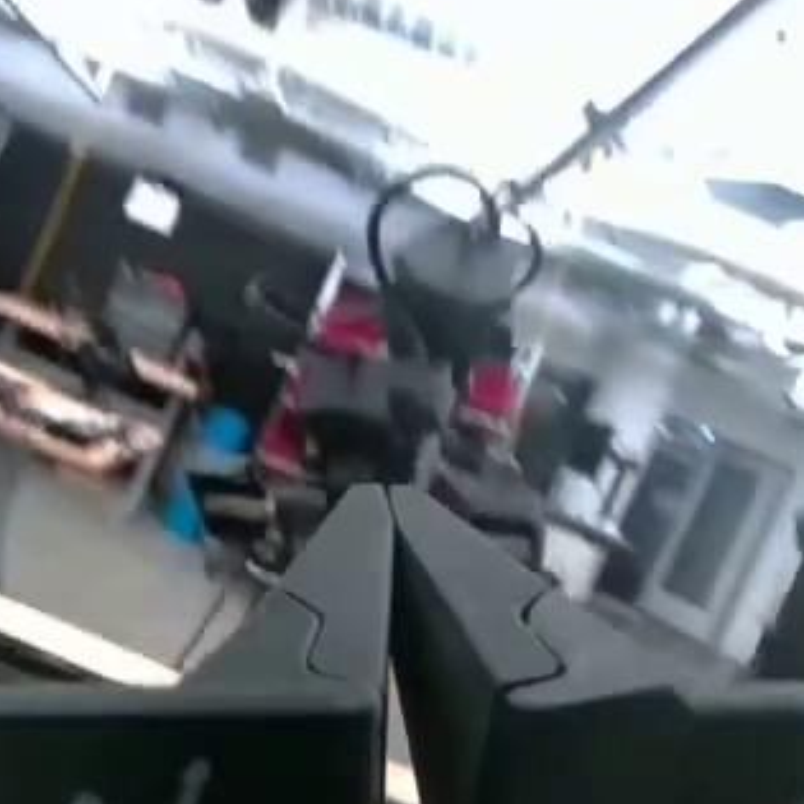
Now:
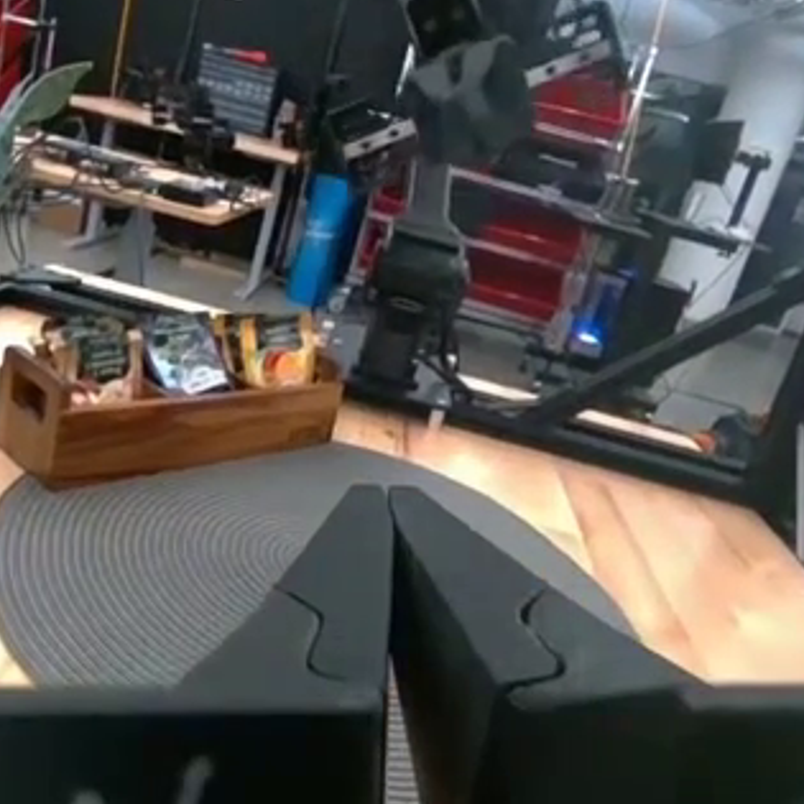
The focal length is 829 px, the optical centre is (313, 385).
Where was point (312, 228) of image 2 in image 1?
[203, 453]
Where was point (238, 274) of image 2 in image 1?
[118, 492]
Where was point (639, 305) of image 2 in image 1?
hidden
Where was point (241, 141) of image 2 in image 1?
[141, 363]
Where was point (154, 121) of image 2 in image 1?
[59, 333]
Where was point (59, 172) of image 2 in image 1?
out of view
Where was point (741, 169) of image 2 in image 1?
[611, 467]
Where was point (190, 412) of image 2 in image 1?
out of view
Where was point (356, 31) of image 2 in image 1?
[270, 279]
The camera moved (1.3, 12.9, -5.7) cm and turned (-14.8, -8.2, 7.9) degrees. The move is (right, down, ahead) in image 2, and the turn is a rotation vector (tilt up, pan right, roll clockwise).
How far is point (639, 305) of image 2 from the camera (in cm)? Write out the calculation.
Same point in image 1: hidden, so can't triangulate
Depth ≈ 393.7 cm
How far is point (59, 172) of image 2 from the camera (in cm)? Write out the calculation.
Same point in image 1: out of view, so can't triangulate
Depth ≈ 201.5 cm
